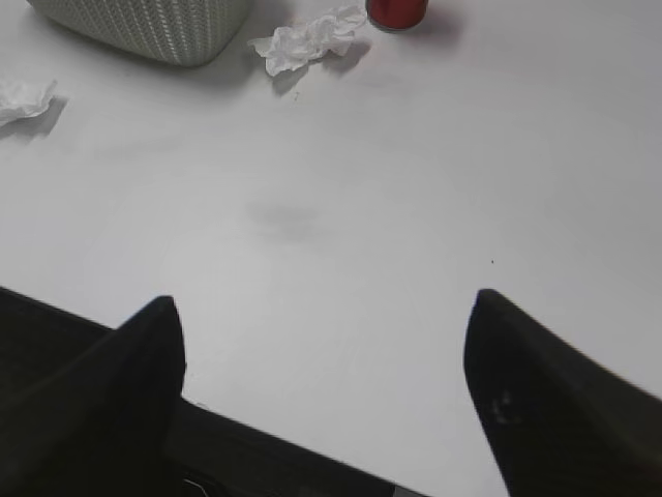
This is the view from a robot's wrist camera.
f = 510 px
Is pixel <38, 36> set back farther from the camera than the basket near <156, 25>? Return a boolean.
True
